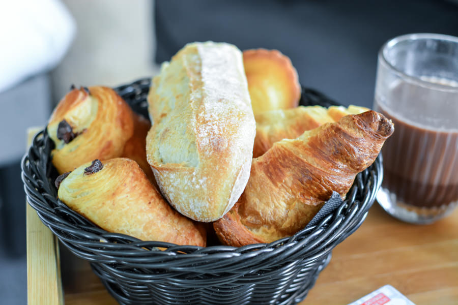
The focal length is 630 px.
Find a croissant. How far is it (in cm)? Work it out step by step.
Pixel: (302, 178)
Edges: (221, 239), (384, 117)
Span in the image = sqrt((384 - 221)**2 + (239 - 117)**2) = 204 px
True span ~ 14.0 cm
Distance from the camera = focal length * true span / span in the image = 630 * 14.0 / 204 = 43.2 cm
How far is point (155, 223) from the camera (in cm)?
42.1
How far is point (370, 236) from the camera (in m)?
0.524
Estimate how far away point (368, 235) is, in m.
0.525
